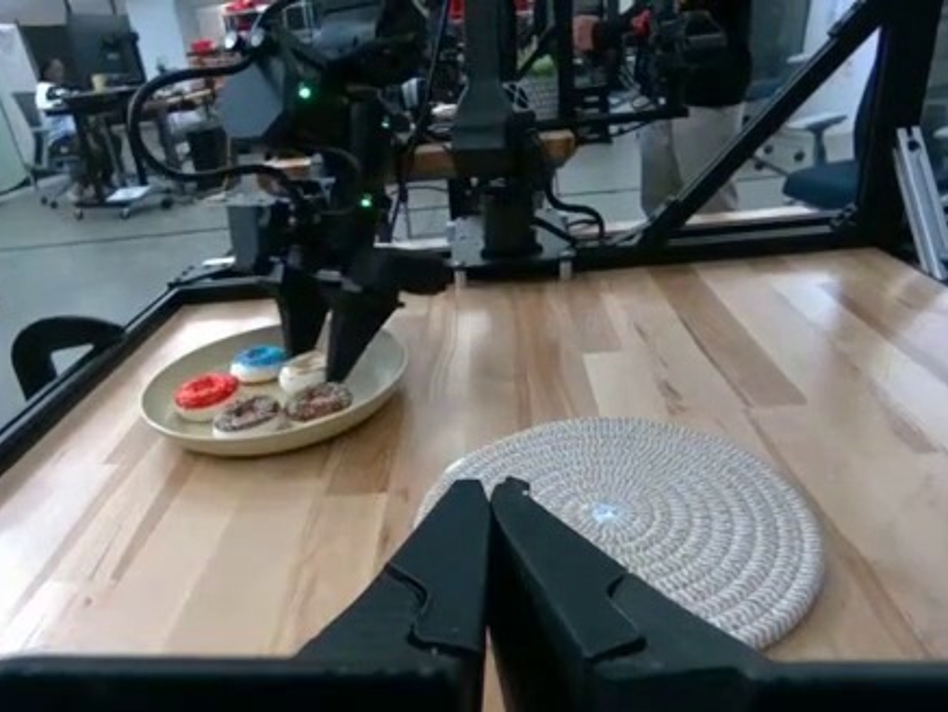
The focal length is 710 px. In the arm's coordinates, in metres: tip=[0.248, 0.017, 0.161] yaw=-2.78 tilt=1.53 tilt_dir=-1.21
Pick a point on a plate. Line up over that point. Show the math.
Plate: at (374, 378)
Spot straight below the gripper: below the image
Error right in the image ≈ -0.072 m
Error up in the image ≈ 0.415 m
Image right, in the arm's axes = (cos(yaw), sin(yaw)) = (cos(-2.78), sin(-2.78)) = (-0.935, -0.354)
Image up, in the arm's axes = (-sin(yaw), cos(yaw)) = (0.354, -0.935)
Move = error right × image right + error up × image up = -0.072 × (-0.935, -0.354) + 0.415 × (0.354, -0.935) = (0.214, -0.363) m
New position = tip + move = (0.248, 0.017) + (0.214, -0.363) = (0.462, -0.346) m
Length of the move = √(0.214² + (-0.363)²) = 0.421 m
Already lined up (within 0.02 m)? 0.421 ≥ 0.02, so no
